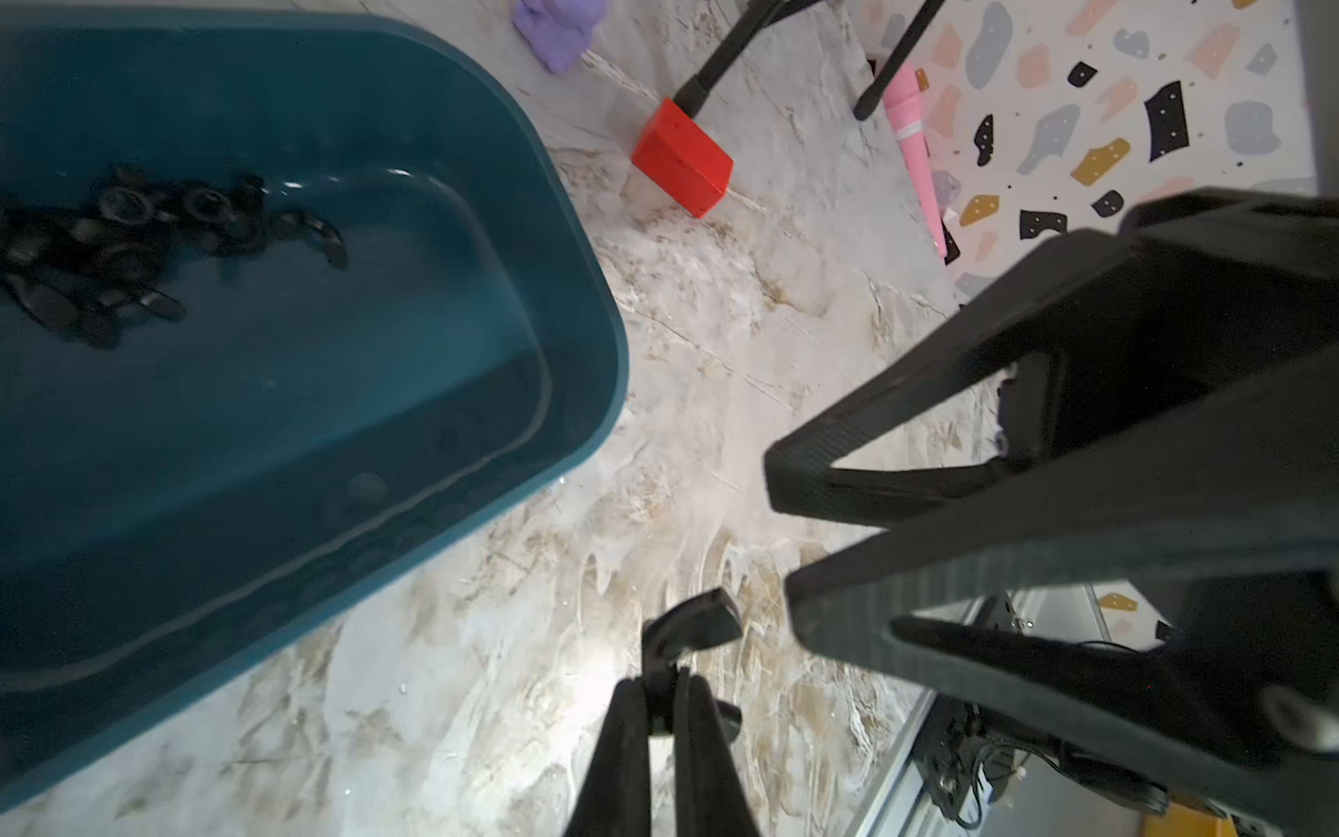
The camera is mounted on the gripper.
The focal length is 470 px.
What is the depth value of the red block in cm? 27.7 centimetres
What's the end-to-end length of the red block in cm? 5.9 centimetres
